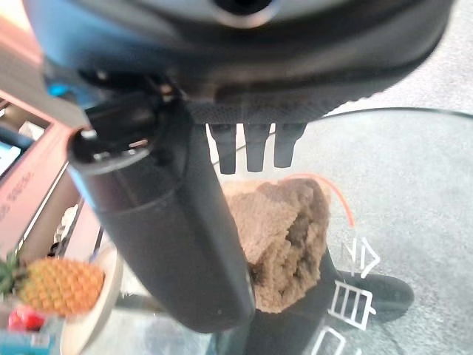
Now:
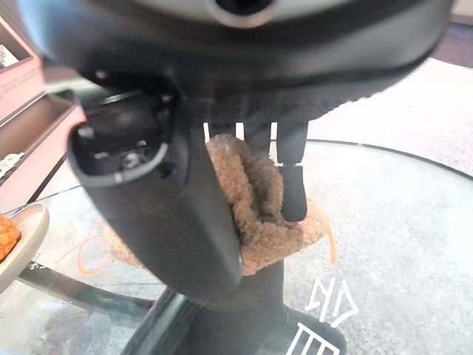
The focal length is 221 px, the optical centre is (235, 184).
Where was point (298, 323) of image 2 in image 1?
[335, 281]
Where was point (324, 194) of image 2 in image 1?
[334, 168]
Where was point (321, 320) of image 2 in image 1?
[352, 274]
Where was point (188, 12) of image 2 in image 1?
on the gripper
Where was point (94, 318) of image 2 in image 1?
[180, 322]
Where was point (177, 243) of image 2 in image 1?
on the gripper
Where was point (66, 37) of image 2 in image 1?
on the gripper
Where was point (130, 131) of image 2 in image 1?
on the gripper
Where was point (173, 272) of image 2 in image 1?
on the gripper
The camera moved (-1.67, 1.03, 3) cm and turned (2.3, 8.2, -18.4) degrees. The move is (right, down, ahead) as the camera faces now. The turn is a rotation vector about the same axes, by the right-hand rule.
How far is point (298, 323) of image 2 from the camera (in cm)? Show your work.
Match in image 1: (335, 281)
Lens distortion: small
Without the rotation = (335, 281) rotated by (-2.3, -8.2, 18.4) degrees = (266, 309)
Shift in x = 266 - 298 = -32 px
Pixels from centre = 266 - 235 = 31 px
Depth = (focal length * move right - pixels from centre * move ahead) / shift = (221 * (-1.67) - 31 * 3) / (-32) = (-369.07 - 93) / (-32) = -462.07 / (-32) = 14.4 cm
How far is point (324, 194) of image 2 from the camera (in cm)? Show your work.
Match in image 1: (334, 168)
Lens distortion: small
Without the rotation = (334, 168) rotated by (-2.3, -8.2, 18.4) degrees = (297, 203)
Shift in x = 297 - 324 = -27 px
Pixels from centre = 297 - 235 = 62 px
Depth = (focal length * move right - pixels from centre * move ahead) / shift = (221 * (-1.67) - 62 * 3) / (-27) = (-369.07 - 186) / (-27) = -555.07 / (-27) = 20.6 cm
